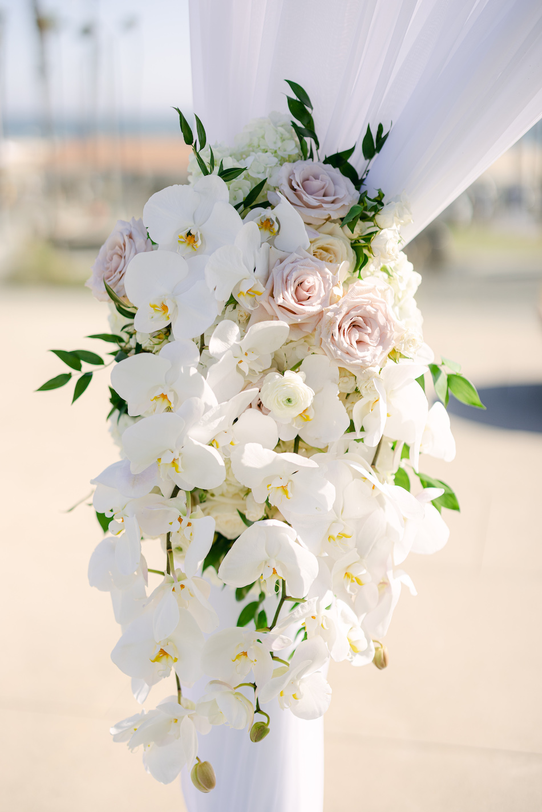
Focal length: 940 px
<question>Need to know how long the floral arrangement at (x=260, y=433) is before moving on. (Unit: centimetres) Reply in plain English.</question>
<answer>Around 73.0 cm long.</answer>
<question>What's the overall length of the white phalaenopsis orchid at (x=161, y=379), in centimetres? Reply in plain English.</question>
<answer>My estimate is 9.0 cm.</answer>
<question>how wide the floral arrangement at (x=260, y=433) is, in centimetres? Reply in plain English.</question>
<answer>About 42.0 cm.</answer>
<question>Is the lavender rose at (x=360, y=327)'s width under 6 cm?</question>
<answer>No.</answer>
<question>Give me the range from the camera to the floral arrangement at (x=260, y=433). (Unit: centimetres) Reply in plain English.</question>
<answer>The depth is 93.8 cm.</answer>
